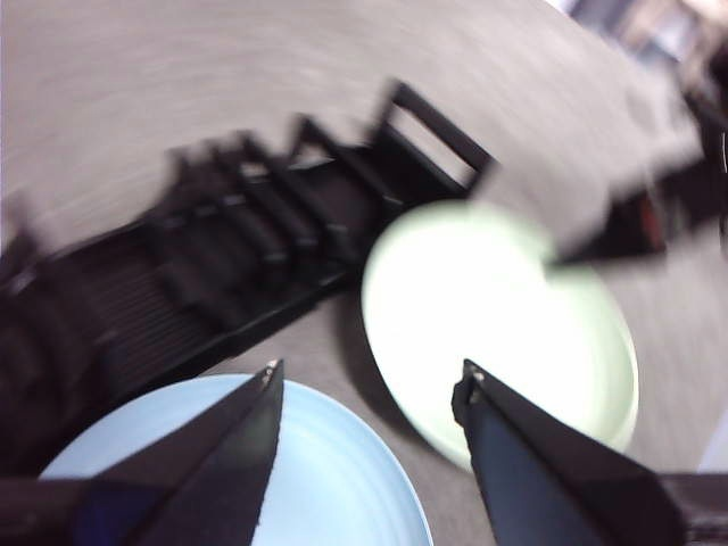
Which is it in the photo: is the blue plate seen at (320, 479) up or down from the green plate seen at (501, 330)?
down
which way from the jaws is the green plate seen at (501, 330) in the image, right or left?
right
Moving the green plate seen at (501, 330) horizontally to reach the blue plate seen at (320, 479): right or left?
left
